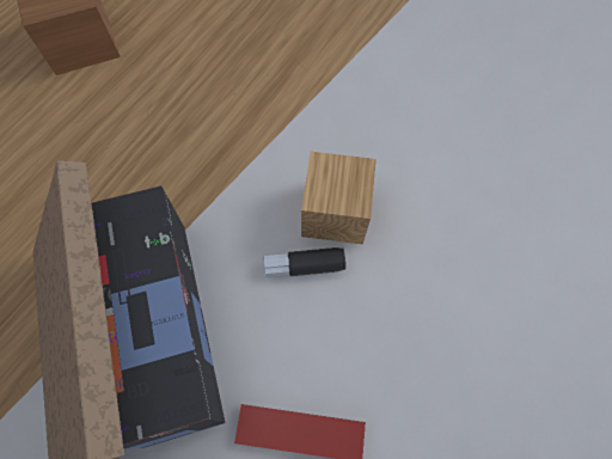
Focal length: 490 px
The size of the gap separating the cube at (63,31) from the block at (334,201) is 7.1 in.
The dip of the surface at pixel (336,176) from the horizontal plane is 0°.
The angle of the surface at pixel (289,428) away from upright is 90°.
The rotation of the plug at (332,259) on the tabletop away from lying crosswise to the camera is 6°.
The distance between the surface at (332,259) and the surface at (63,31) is 9.6 in.
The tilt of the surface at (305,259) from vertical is 89°.
